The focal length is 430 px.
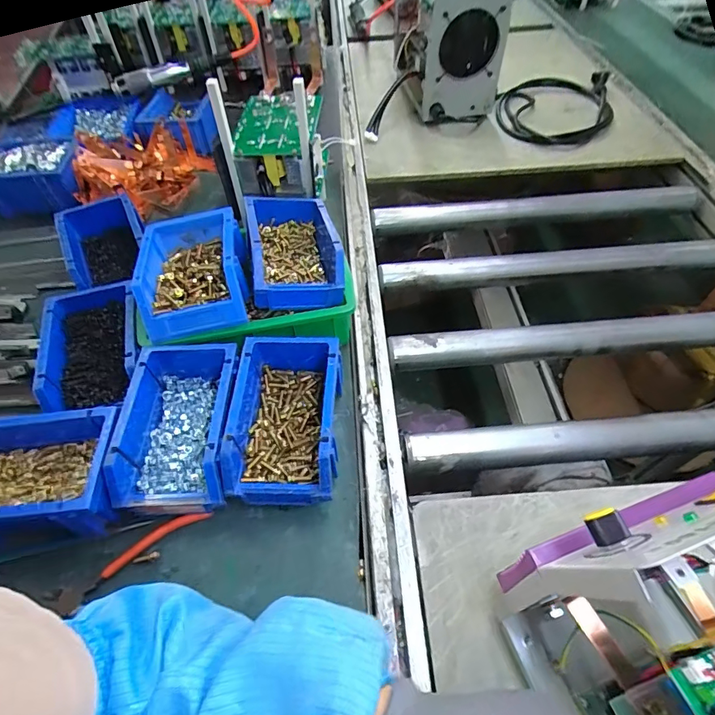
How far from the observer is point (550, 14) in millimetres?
1402

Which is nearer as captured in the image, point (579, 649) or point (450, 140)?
point (579, 649)

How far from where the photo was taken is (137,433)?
0.444 meters

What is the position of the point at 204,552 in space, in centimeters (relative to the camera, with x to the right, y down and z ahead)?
(-14.3, 18.2, 40.4)

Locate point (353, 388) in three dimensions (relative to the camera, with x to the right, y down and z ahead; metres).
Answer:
(-0.004, 0.037, 0.510)

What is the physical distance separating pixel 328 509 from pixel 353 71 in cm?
106.0

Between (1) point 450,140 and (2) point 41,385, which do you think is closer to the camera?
(2) point 41,385

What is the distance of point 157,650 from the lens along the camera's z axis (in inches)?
10.11

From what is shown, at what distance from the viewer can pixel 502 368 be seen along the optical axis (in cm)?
83.8

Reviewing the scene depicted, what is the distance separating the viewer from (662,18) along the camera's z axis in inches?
47.56

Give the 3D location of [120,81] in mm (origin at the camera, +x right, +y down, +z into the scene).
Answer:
(-460, -537, 841)

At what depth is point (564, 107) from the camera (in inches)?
37.14

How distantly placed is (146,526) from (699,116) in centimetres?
123.7

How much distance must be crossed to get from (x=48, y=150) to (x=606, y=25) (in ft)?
4.952

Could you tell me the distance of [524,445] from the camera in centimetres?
49.9

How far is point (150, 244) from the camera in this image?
497mm

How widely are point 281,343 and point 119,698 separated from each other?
0.310 m

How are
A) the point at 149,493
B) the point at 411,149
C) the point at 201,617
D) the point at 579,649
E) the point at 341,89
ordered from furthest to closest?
the point at 341,89, the point at 411,149, the point at 149,493, the point at 579,649, the point at 201,617

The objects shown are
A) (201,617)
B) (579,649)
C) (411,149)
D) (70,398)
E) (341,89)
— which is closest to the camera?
(201,617)

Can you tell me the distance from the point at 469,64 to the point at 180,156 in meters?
0.573

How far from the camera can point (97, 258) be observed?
61.6cm

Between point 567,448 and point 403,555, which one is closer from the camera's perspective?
point 403,555

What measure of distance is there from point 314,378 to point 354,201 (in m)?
0.420
